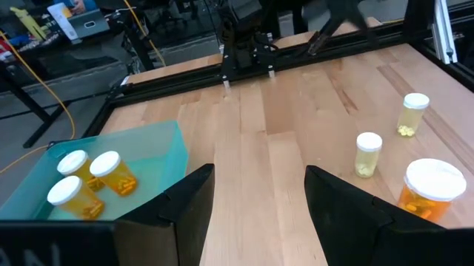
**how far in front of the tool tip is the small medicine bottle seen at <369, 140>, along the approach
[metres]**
0.167 metres or so.

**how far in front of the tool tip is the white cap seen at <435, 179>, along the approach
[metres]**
0.100 metres or so.

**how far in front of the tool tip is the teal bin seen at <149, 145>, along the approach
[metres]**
0.301 metres or so.

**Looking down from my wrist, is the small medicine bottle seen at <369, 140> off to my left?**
Nope

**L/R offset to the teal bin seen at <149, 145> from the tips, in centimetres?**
It's 17.3 centimetres to the left.

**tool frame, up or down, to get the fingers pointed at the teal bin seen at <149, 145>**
For pointing at the teal bin seen at <149, 145>, the required vertical shift in the end effector's frame is down.

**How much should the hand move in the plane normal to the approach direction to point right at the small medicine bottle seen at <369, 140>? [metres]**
Move the gripper 0.142 metres to the right and 0.046 metres down.

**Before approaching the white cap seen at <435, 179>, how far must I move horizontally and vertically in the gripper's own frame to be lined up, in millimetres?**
To center the white cap seen at <435, 179> on the tool axis, the gripper moves 174 millimetres to the right and 60 millimetres down.

